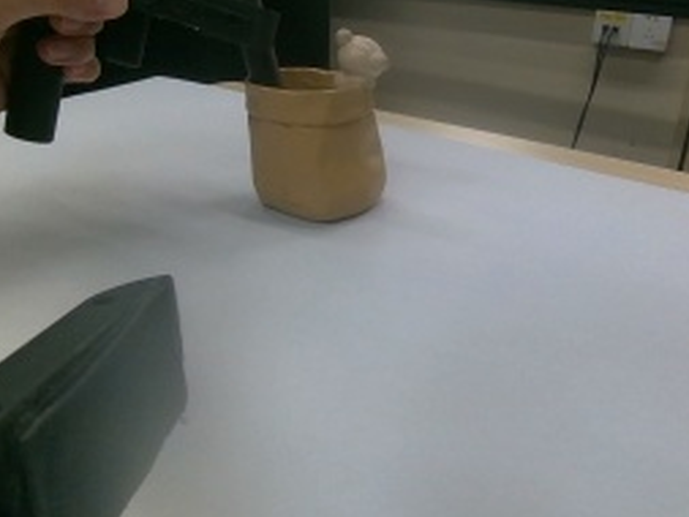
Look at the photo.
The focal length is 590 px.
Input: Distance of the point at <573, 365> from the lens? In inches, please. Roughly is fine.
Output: 9in
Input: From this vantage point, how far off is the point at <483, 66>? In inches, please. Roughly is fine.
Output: 61in
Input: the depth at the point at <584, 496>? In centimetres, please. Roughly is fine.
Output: 18cm
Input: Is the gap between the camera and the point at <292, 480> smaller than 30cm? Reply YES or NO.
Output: YES
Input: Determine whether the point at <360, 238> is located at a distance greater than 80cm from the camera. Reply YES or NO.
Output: NO
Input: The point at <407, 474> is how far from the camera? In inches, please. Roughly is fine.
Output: 8in
